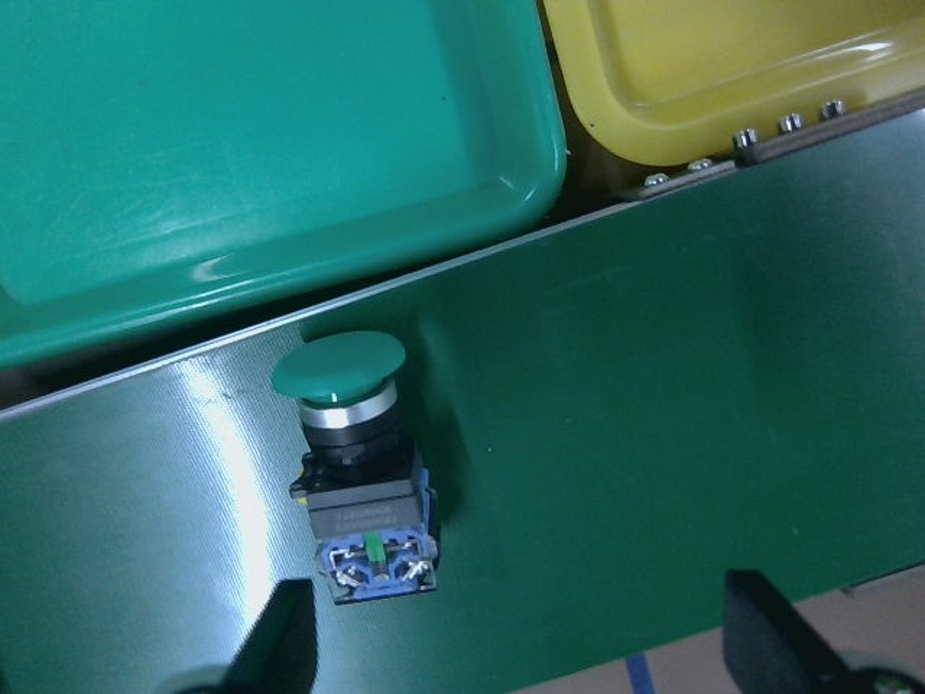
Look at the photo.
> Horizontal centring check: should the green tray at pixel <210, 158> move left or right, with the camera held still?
right
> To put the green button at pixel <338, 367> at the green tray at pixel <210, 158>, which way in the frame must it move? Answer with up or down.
up
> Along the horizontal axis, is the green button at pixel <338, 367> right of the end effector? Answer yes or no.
no
